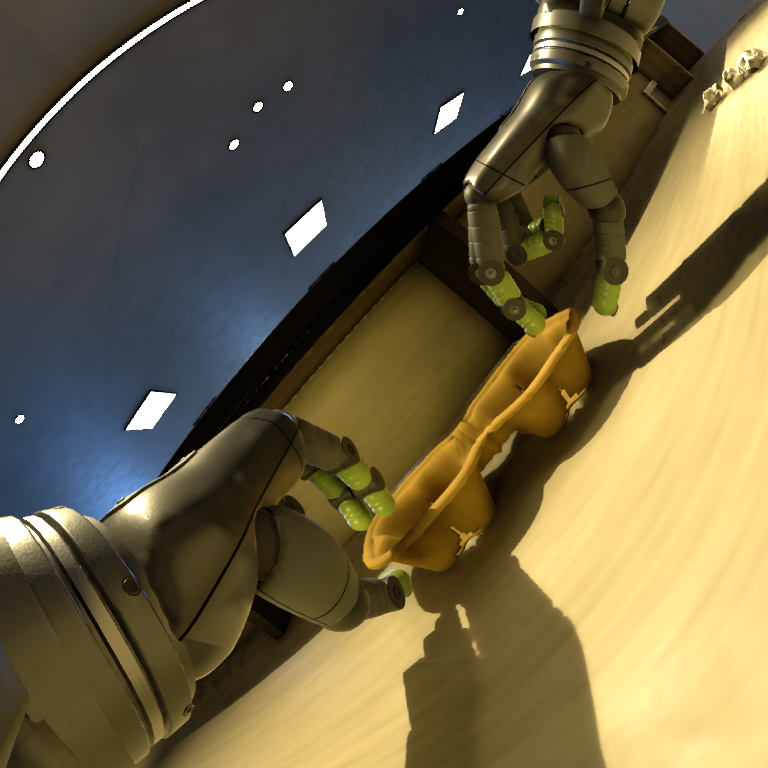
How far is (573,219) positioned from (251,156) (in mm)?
2574

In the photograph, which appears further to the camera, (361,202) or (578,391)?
(361,202)

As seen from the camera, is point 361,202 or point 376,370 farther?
point 361,202

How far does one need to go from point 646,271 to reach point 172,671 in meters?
0.343

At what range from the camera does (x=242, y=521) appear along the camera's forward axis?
8.0cm

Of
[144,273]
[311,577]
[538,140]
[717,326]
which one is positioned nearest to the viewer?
[311,577]

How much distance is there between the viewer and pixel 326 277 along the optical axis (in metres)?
0.353

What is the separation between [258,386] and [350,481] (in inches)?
8.09

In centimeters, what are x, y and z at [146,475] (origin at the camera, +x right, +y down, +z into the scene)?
(-366.7, 141.3, 453.6)

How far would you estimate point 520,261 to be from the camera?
21.4 cm

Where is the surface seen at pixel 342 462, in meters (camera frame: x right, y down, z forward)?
(-0.020, 0.038, 0.169)

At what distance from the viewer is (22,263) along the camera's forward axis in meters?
1.131

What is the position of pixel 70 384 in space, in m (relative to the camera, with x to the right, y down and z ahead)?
(-2.500, 0.004, 2.070)

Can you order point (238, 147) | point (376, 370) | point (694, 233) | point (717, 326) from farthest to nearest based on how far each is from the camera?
point (238, 147) > point (376, 370) > point (694, 233) > point (717, 326)

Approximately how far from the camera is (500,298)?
0.195 meters

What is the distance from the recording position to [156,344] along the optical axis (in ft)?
9.499

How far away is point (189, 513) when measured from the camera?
0.226 ft

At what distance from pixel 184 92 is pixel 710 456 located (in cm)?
238.1

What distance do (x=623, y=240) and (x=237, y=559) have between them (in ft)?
0.719

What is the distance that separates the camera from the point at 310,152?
2.725 metres

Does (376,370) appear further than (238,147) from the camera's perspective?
No

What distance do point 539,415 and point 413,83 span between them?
13.905 ft

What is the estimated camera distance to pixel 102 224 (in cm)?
151.3
